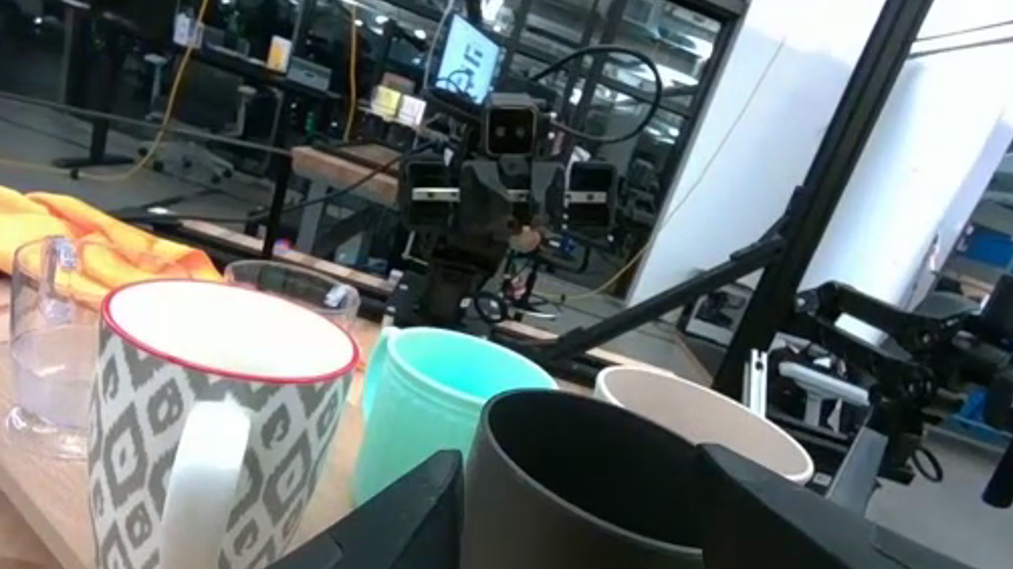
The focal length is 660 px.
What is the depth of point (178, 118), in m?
3.692
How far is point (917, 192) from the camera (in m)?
4.117
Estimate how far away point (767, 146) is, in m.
4.128
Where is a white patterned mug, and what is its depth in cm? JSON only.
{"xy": [188, 376], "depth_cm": 18.8}
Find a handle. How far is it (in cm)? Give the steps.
Pixel: (210, 448)
Edge pixels: (167, 494), (230, 505)
Span in pixels = sqrt((230 - 167)^2 + (505 - 494)^2) = 64 px
Actual span: about 1.7 cm
Distance = focal length * actual span / span in pixels = 660 * 1.7 / 64 = 17.5 cm
